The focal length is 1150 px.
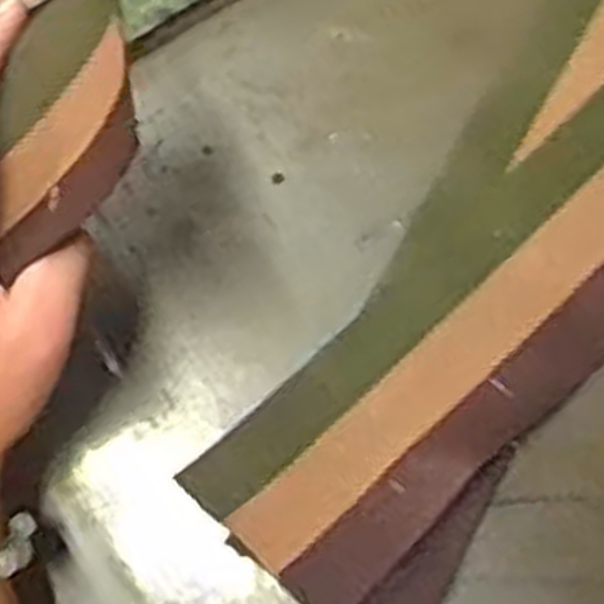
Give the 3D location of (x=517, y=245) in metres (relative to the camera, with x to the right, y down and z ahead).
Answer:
(0.084, -0.022, 0.451)

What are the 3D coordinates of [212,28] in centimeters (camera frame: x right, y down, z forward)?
(-3.7, -11.3, 47.0)

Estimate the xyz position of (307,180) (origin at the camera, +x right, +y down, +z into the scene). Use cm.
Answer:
(0.2, -4.9, 46.1)

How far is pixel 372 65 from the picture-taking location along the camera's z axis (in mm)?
467

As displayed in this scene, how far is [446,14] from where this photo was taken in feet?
1.523

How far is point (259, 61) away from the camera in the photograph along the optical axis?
0.471 metres

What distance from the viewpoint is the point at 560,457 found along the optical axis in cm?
44.3

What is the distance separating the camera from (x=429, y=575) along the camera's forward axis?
0.423 m

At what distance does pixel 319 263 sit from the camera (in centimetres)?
45.3

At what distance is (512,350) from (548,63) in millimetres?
115

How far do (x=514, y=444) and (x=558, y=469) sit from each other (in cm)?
1.9

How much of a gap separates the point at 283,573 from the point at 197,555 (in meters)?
0.049

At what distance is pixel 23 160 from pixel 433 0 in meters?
0.191

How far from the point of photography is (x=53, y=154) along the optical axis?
360 mm

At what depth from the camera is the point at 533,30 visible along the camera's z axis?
1.491 ft

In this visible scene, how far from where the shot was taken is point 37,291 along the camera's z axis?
0.354 meters

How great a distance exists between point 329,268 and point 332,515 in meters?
0.095

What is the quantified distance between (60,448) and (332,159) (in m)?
0.154
